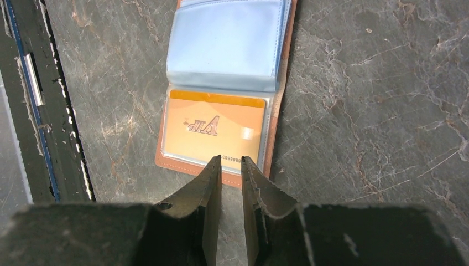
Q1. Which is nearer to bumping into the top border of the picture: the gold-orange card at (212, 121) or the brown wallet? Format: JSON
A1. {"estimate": "the gold-orange card"}

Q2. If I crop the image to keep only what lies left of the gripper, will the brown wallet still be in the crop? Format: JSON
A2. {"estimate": "yes"}

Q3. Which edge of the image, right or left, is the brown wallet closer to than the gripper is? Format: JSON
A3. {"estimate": "left"}

